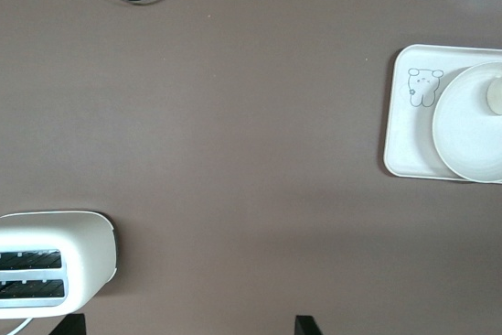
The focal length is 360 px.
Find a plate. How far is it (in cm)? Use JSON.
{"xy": [465, 135], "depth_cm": 60.8}
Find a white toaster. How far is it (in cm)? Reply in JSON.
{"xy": [22, 267], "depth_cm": 50.8}
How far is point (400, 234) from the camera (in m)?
0.632
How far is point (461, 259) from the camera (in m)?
0.636
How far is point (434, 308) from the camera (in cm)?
64.7
